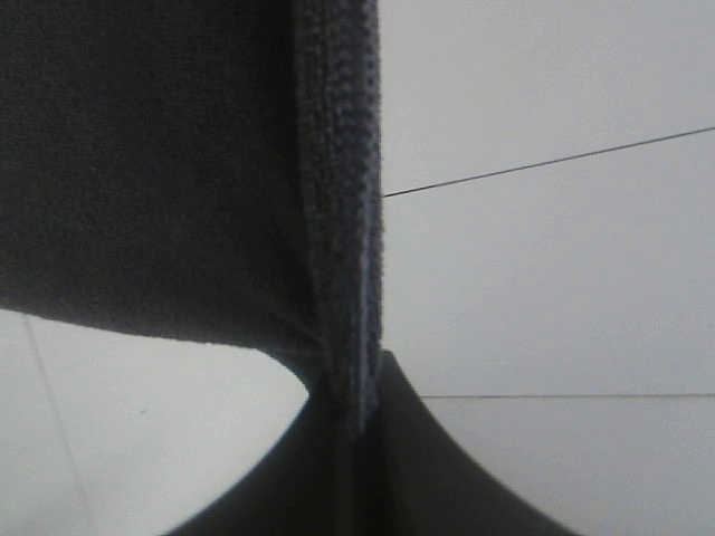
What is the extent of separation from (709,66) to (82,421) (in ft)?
2.244

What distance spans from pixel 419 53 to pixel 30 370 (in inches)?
19.56

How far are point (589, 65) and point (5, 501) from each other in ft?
2.190

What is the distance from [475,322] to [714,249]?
0.896ft

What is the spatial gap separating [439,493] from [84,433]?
0.608m

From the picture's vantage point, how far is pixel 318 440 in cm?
8.2

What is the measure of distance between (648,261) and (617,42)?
234mm

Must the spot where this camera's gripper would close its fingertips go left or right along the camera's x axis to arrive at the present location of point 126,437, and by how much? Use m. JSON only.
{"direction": "left", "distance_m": 0.254}

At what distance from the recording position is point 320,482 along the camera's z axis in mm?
71

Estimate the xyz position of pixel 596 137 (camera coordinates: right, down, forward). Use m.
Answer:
(0.236, -0.110, 0.558)

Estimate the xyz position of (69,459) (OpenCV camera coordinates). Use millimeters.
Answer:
(-287, 210, 563)

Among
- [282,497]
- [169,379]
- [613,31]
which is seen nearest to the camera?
[282,497]

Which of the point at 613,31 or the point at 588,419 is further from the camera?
the point at 588,419

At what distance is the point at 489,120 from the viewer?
59.1 cm

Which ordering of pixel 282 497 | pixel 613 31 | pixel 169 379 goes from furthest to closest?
1. pixel 169 379
2. pixel 613 31
3. pixel 282 497

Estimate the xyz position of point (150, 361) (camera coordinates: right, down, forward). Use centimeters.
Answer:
(-24.3, 13.2, 65.9)

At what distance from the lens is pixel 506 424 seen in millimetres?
781

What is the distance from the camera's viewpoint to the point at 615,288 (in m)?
0.632

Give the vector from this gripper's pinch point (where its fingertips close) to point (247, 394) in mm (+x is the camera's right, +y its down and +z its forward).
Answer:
(-157, 176, 676)

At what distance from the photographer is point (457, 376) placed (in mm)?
773

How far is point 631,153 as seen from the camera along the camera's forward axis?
0.558m

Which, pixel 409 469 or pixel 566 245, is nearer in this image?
pixel 409 469

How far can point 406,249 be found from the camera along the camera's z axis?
2.327ft

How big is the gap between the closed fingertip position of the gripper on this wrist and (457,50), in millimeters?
516

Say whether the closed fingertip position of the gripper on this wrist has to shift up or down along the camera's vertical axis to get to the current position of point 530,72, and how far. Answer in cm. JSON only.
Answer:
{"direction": "up", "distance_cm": 20.5}

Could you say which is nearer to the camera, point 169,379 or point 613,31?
point 613,31

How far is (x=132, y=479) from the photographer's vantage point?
622mm
